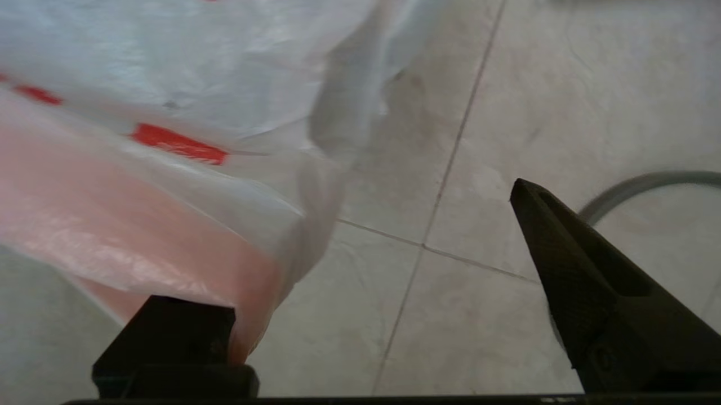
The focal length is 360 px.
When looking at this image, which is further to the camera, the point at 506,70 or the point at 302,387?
the point at 302,387

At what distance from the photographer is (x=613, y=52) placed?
0.358 m

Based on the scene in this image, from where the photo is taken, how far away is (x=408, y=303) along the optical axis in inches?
16.05

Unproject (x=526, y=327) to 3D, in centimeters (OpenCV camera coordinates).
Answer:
(18.1, 13.5, 39.7)

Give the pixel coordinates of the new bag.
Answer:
(168, 168)

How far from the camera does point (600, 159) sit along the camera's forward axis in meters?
0.372

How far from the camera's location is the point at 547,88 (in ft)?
1.210

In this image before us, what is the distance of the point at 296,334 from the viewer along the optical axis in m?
0.427

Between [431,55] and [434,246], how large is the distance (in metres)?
0.200

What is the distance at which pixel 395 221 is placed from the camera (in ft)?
1.303

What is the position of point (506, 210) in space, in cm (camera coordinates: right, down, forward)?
(15.4, 0.6, 38.5)

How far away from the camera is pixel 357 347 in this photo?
0.421 m

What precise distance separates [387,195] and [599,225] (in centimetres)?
22.3

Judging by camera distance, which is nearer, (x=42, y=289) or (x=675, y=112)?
(x=675, y=112)

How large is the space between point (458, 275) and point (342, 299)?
133 millimetres

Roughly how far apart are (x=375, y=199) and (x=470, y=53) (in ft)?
0.586

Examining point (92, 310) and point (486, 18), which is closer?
point (486, 18)

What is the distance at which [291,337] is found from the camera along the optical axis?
0.429 metres
